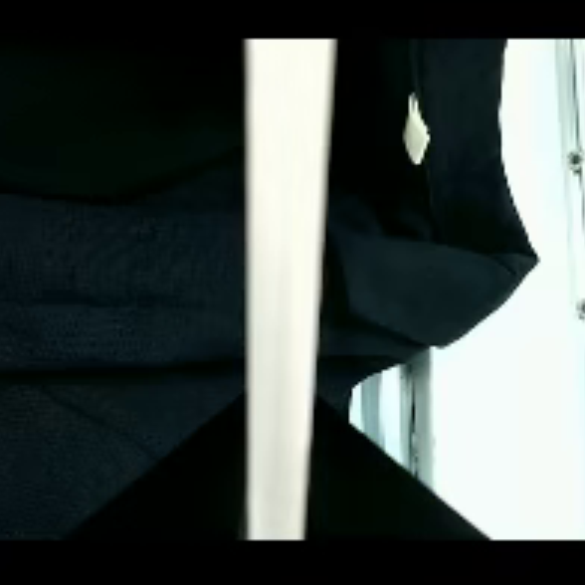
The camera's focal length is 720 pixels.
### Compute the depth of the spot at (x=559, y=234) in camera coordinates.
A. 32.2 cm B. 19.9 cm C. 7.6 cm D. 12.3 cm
A

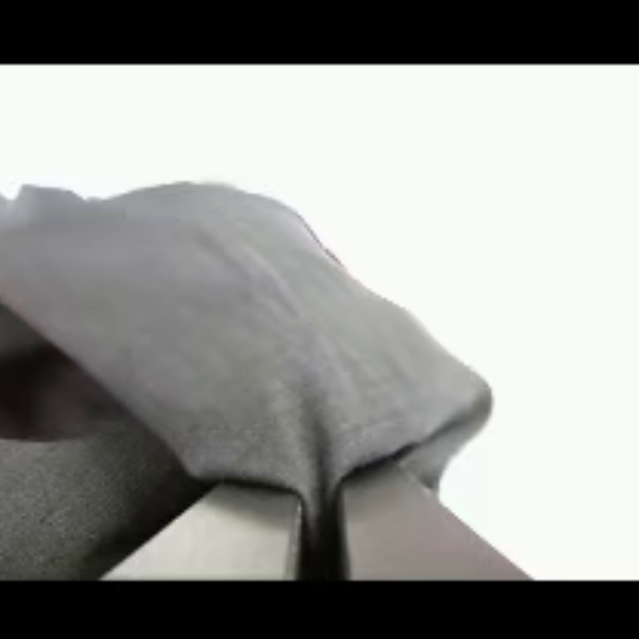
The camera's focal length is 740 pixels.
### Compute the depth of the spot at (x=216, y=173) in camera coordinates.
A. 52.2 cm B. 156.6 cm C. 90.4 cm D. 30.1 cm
A

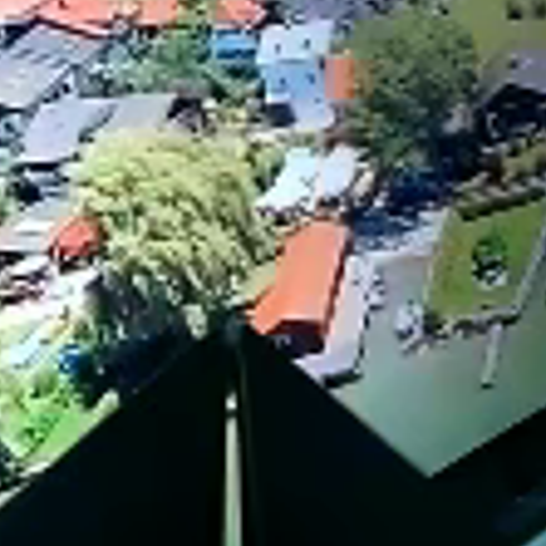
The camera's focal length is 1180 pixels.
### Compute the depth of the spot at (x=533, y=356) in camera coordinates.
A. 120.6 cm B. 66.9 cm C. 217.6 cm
B

